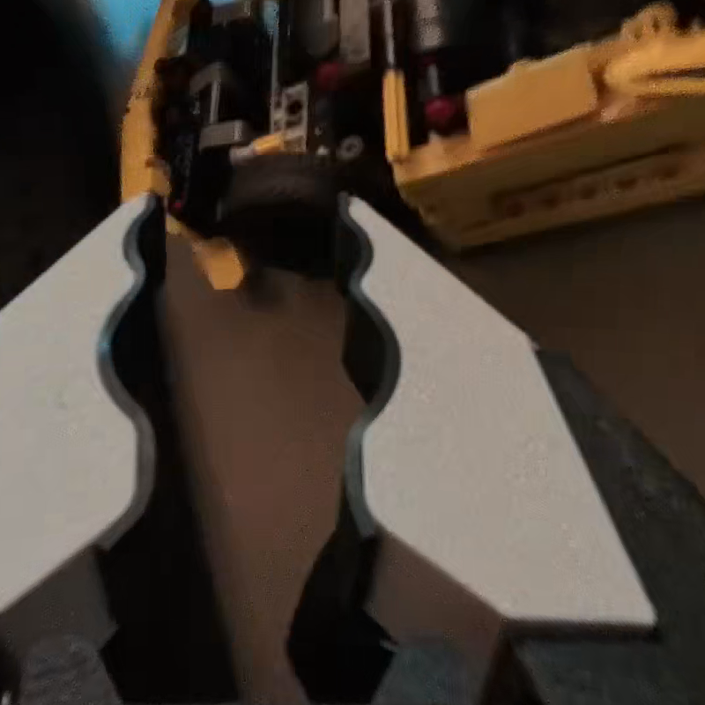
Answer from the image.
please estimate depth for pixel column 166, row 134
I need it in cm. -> 20 centimeters
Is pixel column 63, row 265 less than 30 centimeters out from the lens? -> yes
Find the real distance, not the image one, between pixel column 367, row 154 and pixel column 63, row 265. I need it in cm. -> 8 centimeters
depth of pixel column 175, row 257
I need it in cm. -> 23 centimeters
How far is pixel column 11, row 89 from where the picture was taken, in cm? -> 28 centimeters
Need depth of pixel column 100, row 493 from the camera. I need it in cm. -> 7 centimeters
